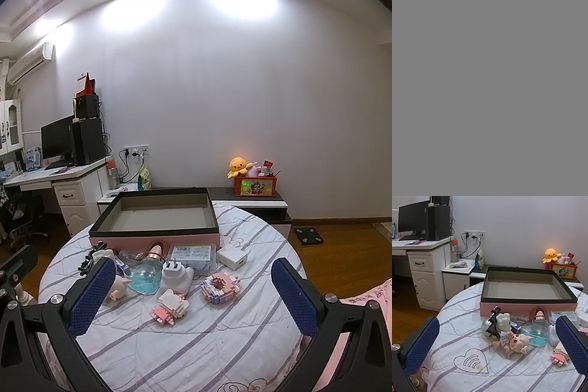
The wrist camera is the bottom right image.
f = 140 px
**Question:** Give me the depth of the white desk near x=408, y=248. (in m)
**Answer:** 1.139

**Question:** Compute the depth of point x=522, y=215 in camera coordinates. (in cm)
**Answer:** 130.9

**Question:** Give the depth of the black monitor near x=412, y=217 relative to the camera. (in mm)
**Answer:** 1353

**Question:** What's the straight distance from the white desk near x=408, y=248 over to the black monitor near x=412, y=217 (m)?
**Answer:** 0.567

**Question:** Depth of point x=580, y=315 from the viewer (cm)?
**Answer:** 34.5

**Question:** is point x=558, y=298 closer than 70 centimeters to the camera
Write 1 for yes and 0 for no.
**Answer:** 1

